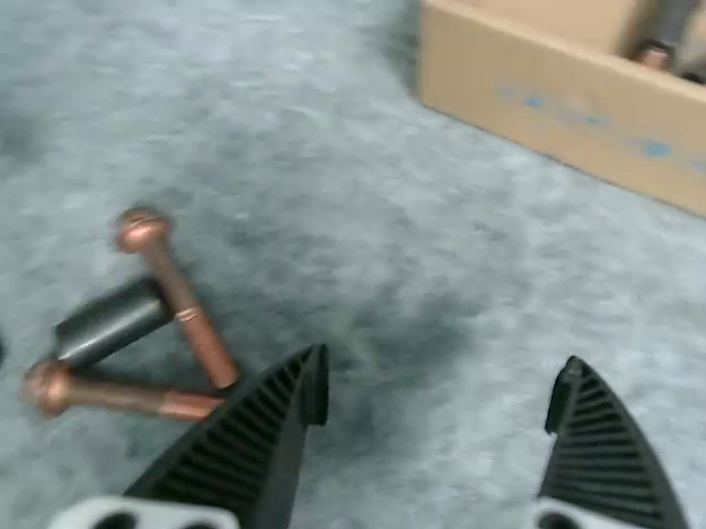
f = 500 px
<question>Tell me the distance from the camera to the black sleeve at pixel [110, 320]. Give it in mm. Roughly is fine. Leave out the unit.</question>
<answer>164</answer>
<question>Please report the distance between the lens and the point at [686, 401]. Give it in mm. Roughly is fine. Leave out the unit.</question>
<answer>161</answer>
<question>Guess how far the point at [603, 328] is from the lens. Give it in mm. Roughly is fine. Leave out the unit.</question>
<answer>171</answer>
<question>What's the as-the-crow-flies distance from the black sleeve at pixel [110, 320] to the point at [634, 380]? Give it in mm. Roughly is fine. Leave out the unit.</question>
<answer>173</answer>
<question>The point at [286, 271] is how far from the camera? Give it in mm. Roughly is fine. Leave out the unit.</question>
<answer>182</answer>
